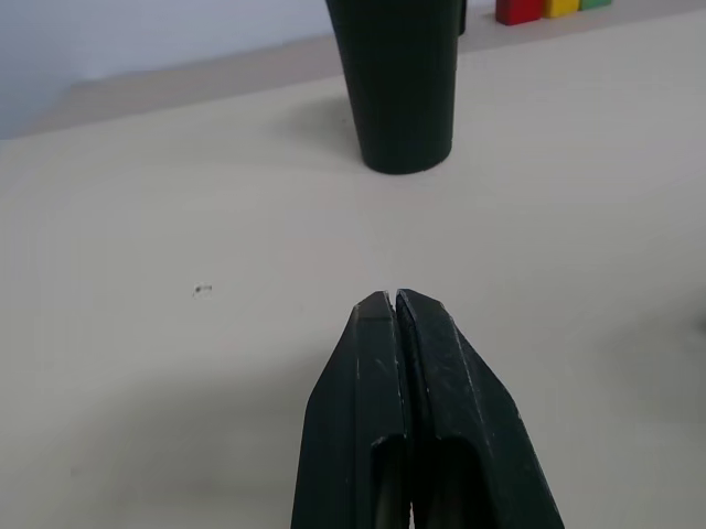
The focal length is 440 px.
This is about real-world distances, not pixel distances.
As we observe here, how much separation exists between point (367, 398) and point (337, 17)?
0.219 metres

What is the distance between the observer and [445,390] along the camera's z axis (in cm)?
6.3

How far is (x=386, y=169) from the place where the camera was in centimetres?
27.9

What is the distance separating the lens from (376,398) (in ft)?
0.205

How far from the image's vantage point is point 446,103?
261 millimetres

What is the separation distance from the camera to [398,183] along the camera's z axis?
10.67 inches

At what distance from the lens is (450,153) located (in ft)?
0.948

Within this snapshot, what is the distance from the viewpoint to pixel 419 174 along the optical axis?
0.275m

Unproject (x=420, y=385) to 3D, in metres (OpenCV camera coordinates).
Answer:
(0.010, 0.018, 0.065)

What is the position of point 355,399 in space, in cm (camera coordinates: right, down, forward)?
(0.0, 1.9, 6.3)

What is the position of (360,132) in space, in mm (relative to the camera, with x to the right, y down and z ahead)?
(4, -84, 273)

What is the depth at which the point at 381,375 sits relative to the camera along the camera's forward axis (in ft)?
0.218

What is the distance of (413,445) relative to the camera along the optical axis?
62 mm
